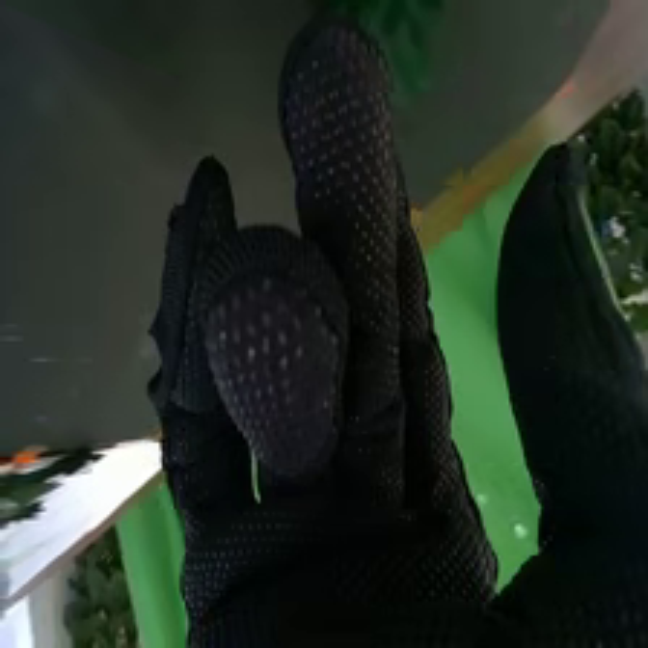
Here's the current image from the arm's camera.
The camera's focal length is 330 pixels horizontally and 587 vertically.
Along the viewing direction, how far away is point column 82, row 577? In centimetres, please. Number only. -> 249.2
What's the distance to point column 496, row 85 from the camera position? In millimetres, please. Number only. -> 220
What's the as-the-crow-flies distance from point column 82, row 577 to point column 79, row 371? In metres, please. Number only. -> 3.101
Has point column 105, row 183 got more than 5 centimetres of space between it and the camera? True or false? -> true
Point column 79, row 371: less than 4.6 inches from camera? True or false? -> false
